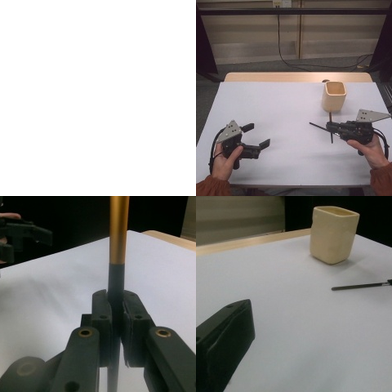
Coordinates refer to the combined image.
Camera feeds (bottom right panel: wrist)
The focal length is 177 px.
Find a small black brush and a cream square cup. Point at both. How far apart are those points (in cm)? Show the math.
Small black brush: at (367, 285), depth ≈ 35.3 cm
Cream square cup: at (334, 234), depth ≈ 36.4 cm
Difference in the image plane ≈ 12.3 cm
Depth difference = 36.4 - 35.3 = 1.1 cm
Distance = √(difference in the image plane² + depth difference²) = √(12.3² + 1.1²) = 12.3 cm
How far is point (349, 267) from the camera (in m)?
0.416
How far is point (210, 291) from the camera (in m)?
0.277
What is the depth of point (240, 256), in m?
0.384
